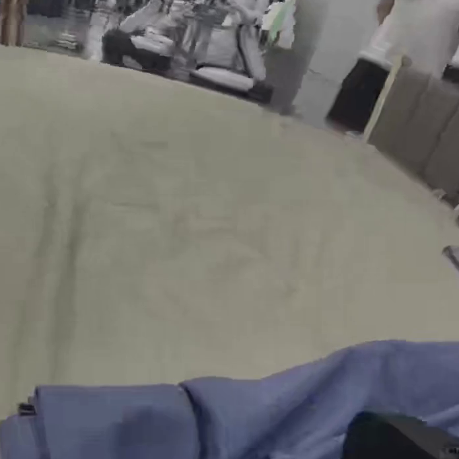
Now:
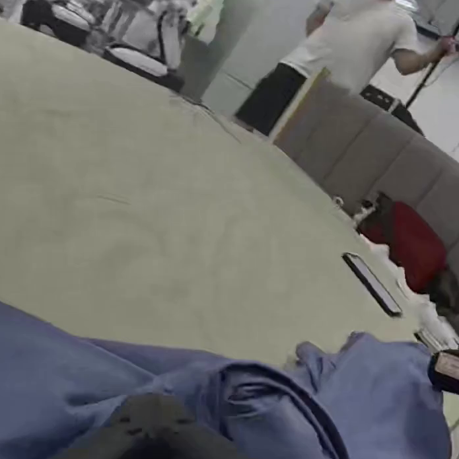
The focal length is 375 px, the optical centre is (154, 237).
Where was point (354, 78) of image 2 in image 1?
[434, 62]
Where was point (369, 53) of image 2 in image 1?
[444, 32]
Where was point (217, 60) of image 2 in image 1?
[302, 62]
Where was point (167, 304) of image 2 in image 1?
[278, 307]
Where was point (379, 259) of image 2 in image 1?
out of view
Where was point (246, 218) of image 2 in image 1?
[347, 221]
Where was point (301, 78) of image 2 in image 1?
[383, 71]
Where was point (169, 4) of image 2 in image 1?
[243, 17]
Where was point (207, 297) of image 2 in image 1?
[314, 298]
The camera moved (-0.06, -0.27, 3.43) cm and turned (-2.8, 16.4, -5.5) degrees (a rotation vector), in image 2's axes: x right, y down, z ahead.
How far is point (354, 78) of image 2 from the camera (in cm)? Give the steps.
Match in image 1: (434, 62)
Lens distortion: too large to triangulate
Depth by eye ≈ 158.0 cm
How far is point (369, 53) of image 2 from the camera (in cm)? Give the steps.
Match in image 1: (444, 32)
Lens distortion: too large to triangulate
Depth by eye ≈ 150.4 cm
